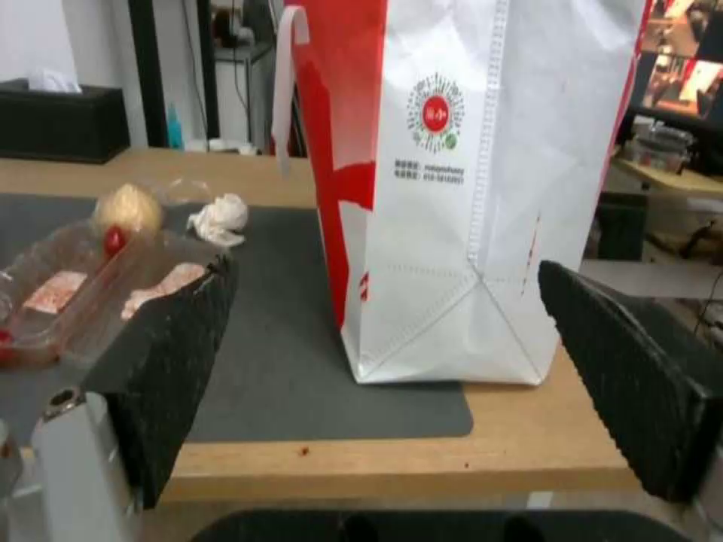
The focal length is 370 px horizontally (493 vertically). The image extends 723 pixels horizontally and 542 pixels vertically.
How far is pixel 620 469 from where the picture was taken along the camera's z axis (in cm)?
33.2

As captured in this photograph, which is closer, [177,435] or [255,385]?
[177,435]

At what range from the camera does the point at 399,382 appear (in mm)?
363

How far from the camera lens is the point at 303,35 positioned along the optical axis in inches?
12.76

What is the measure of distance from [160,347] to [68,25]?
0.955m

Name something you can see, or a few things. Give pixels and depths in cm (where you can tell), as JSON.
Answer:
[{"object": "wrapped beige bun", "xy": [127, 208], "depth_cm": 49.8}, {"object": "clear two-part tray", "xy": [90, 290]}, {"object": "crumpled white tissue", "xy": [221, 217], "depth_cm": 52.9}, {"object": "takeout bag", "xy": [468, 188], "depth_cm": 30.5}]

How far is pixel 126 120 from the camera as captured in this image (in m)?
0.796

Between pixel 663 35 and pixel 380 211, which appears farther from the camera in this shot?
pixel 663 35

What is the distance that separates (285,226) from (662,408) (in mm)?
554

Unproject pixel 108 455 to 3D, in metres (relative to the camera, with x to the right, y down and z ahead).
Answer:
(-0.046, 0.025, 0.065)

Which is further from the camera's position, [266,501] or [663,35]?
[663,35]

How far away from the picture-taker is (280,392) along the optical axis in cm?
34.5

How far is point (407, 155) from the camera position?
0.978 feet

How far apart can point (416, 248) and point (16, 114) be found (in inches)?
31.13

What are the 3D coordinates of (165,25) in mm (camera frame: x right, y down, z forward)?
(-651, -603, 1183)

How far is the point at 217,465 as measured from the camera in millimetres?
289

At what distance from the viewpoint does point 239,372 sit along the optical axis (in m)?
0.358

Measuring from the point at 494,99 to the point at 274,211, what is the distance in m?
0.422
